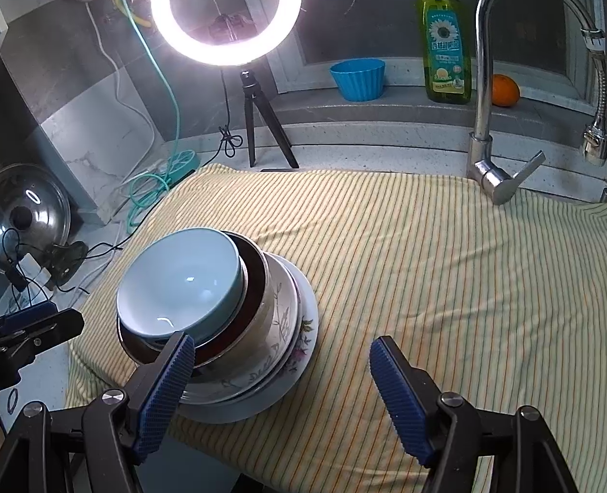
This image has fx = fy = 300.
Prompt: Quick one: depth of the point at (493, 263)? Tell me briefly.
Response: It's roughly 11.5 inches from the lens.

Prompt: Estimate, in the real 3D scene, the distance from the point at (493, 263) to the point at (284, 271). Tell me briefly.
Response: Around 9.3 inches, point to point.

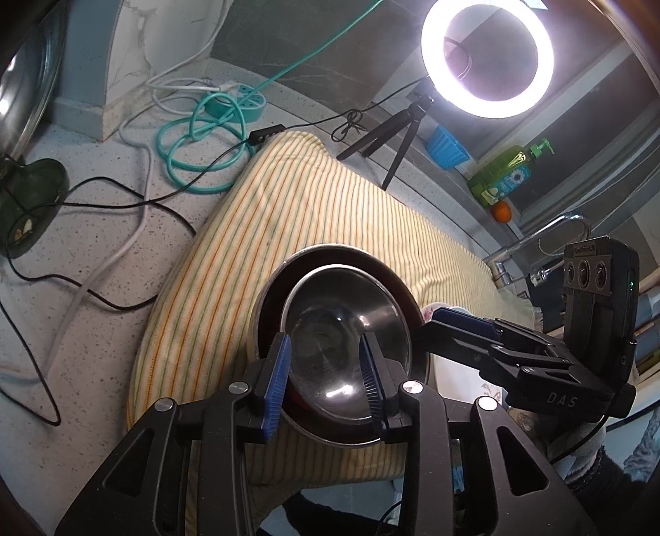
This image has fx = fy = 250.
Prompt: Quick one: depth of the point at (345, 128)? Tell me briefly.
Response: It's roughly 15.3 inches from the lens.

Prompt: Estimate, in the real 3D scene, the distance from the point at (140, 138) to the point at (345, 128). Tell me briefly.
Response: Around 13.0 inches, point to point.

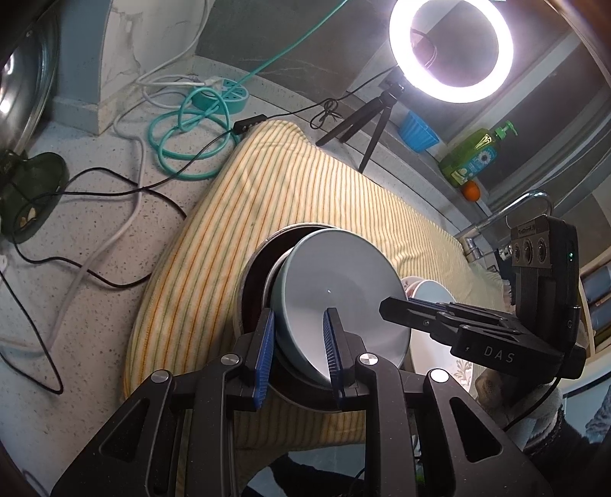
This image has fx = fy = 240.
Prompt: Quick one: depth of the point at (109, 165)? Tell me briefly.
Response: It's roughly 8.4 inches from the lens.

Prompt: Estimate, in the real 3D scene, the distance from the point at (180, 373) to the point at (132, 357). Tell me briefly.
Response: Around 1.6 inches, point to point.

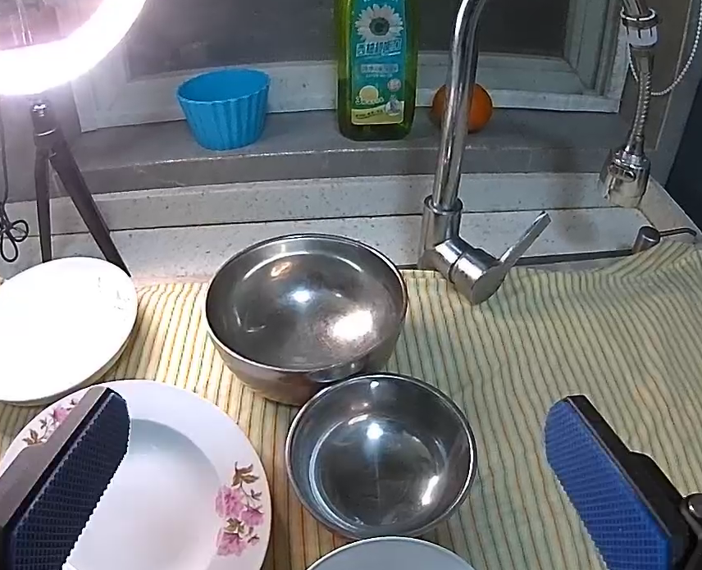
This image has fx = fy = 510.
Prompt: Quick one: depth of the point at (218, 281)? Tell me briefly.
Response: It's roughly 14.6 inches from the lens.

Prompt: Estimate, in the real 3D scene, the distance from the point at (76, 460) to the point at (485, 198). Tell me briefly.
Response: Around 23.0 inches, point to point.

